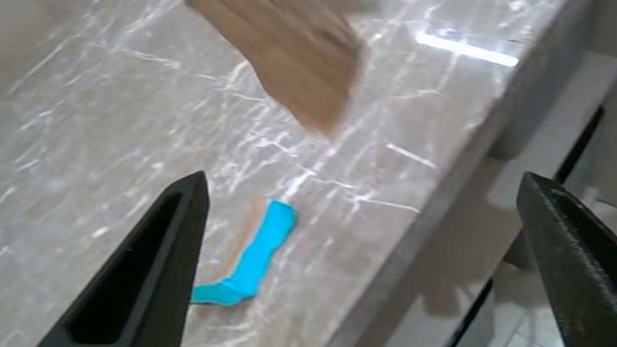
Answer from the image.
Judging by eye, the spot at pixel <403, 178> is 13.4 in from the camera.
Seen from the camera, the spot at pixel <457, 72> lies at a depth of 14.6 in.
A string stretched from the spot at pixel <17, 104> to the spot at pixel <64, 220> would measure 8.1 in.
